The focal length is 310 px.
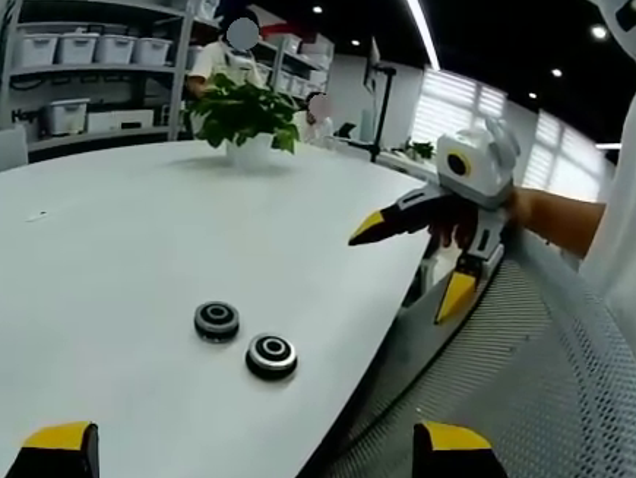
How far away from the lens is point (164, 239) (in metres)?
0.419

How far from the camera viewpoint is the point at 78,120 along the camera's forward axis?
1.648 metres

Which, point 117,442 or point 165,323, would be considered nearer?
point 117,442

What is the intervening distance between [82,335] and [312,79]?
4977 millimetres

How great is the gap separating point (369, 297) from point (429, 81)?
234.61 inches

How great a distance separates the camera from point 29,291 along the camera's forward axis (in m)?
0.231

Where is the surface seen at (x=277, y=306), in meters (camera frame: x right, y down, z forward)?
(-0.046, 0.075, 0.339)

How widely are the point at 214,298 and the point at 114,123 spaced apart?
247.0cm

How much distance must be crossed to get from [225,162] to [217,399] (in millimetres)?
920

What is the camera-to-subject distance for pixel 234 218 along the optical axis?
54.6 centimetres

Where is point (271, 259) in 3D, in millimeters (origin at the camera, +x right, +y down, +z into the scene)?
(-66, 29, 435)

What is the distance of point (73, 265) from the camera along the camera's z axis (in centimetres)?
29.9

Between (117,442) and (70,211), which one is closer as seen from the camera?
(117,442)

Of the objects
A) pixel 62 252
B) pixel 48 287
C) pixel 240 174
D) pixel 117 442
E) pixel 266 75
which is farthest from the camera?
pixel 266 75

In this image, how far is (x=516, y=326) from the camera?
7.72 inches

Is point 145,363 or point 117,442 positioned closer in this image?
point 117,442

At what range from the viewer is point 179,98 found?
2.235 metres

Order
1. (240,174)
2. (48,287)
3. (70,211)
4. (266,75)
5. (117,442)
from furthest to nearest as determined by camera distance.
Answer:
1. (266,75)
2. (240,174)
3. (70,211)
4. (48,287)
5. (117,442)

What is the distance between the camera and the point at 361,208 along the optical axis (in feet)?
2.677

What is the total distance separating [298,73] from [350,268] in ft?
15.099

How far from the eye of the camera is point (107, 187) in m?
0.580

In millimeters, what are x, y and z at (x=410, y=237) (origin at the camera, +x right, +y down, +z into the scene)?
(214, -8, 697)

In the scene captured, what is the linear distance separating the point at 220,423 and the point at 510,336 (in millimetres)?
227
